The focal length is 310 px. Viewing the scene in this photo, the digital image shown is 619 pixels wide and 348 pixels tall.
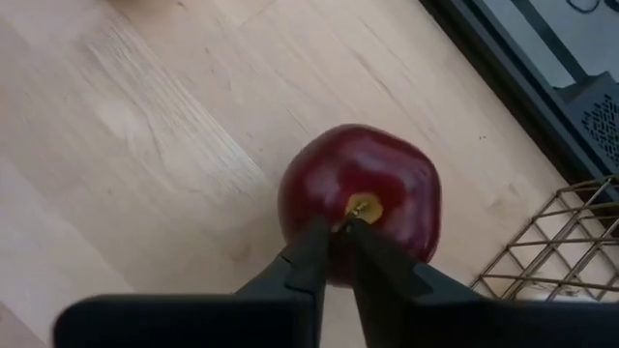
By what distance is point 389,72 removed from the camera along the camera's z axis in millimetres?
207

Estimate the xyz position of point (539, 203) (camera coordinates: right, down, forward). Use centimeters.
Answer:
(16.1, 2.0, 22.0)

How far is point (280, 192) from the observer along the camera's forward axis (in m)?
0.132

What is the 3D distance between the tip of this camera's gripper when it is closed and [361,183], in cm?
2.0

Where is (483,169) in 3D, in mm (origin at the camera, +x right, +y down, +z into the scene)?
(117, -4, 214)

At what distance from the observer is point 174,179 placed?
0.578ft

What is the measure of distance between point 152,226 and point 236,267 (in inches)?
2.02

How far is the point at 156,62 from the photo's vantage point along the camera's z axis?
180mm

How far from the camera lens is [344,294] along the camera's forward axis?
0.620ft

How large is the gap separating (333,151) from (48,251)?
158 millimetres

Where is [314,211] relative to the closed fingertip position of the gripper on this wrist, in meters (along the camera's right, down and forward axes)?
(-0.010, -0.005, 0.009)

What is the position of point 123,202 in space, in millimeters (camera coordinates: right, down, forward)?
(-103, 15, 170)

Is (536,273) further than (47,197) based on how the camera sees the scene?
Yes

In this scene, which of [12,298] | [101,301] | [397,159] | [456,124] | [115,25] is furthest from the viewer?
[456,124]

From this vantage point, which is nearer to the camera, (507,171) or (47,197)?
(47,197)

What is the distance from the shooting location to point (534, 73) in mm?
206

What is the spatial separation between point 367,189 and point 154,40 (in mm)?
153

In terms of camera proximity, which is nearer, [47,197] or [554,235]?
[47,197]

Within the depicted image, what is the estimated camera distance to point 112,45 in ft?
0.577

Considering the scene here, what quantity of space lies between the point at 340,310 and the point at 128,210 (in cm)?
13.4

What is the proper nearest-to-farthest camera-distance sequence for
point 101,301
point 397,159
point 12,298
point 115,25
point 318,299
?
point 101,301 < point 318,299 < point 397,159 < point 12,298 < point 115,25

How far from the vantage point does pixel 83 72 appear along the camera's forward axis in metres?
0.172

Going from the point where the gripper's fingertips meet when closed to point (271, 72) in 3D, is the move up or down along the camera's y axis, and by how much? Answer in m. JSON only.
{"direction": "up", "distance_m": 0.081}

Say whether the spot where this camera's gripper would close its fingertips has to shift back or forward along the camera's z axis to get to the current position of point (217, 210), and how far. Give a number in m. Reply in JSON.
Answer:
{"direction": "forward", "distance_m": 0.070}

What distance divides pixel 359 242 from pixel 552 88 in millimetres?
204

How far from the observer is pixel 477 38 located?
20.5cm

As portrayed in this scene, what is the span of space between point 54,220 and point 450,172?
233 mm
